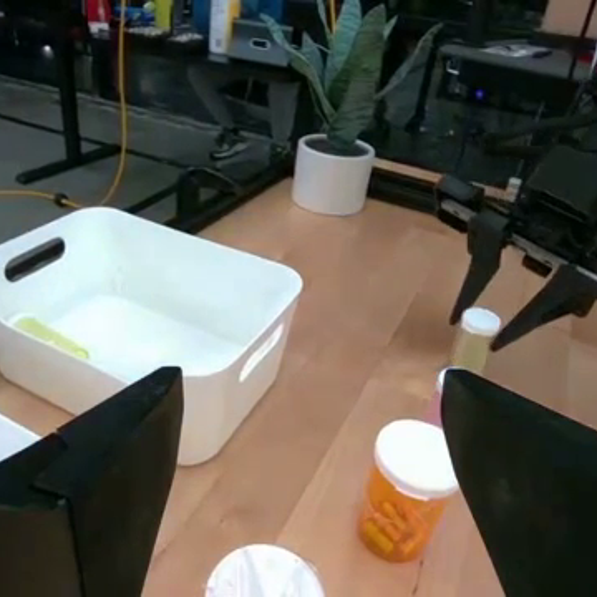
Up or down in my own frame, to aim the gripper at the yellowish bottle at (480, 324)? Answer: Down.
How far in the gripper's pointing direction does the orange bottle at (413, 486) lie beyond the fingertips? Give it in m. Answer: Approx. 0.108 m.
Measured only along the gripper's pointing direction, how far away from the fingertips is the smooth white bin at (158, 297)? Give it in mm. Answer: Approx. 320 mm.
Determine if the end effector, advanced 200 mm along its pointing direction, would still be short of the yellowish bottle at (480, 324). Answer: Yes.
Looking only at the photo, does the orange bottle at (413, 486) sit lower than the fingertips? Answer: Yes.
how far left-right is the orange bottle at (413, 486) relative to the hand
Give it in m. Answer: 0.058 m right.
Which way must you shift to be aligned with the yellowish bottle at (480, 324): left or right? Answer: Right.
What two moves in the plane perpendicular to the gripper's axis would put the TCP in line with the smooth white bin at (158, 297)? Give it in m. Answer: 0.099 m left, 0.090 m down.
